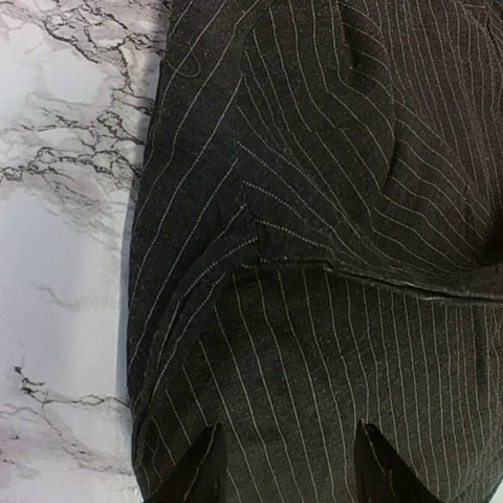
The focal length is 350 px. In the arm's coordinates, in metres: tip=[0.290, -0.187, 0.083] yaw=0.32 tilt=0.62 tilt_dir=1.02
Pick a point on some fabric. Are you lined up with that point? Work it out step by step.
Fabric: pixel (366, 177)
Going straight down, the gripper lands at: (220, 372)
Error right in the picture ≈ 0.083 m
Error up in the picture ≈ 0.092 m
Picture right, in the arm's axes = (cos(yaw), sin(yaw)) = (cos(0.32), sin(0.32)) = (0.949, 0.315)
Picture up, in the arm's axes = (-sin(yaw), cos(yaw)) = (-0.315, 0.949)
Move = error right * picture right + error up * picture up = 0.083 * (0.949, 0.315) + 0.092 * (-0.315, 0.949) = (0.050, 0.113) m
Goal = tip + move = (0.290, -0.187) + (0.050, 0.113) = (0.340, -0.074) m
Distance to move = sqrt(0.050^2 + 0.113^2) = 0.124 m
Lined up (within 0.02 m)? 0.124 >= 0.02, so no
